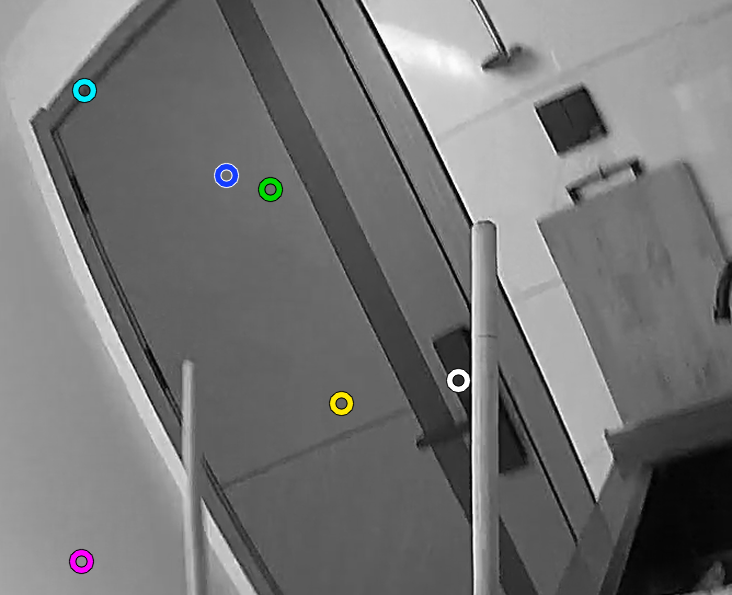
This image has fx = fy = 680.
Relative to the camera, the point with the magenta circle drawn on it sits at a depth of 4 feet.
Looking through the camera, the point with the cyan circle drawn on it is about 5 feet away.
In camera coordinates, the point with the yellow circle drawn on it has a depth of 4 feet.
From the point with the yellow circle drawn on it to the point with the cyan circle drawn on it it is 3 feet.
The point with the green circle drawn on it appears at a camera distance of 4 feet.
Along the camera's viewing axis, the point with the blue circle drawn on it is 5 feet out.
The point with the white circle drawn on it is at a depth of 4 feet.
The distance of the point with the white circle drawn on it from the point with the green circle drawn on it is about 2 feet.
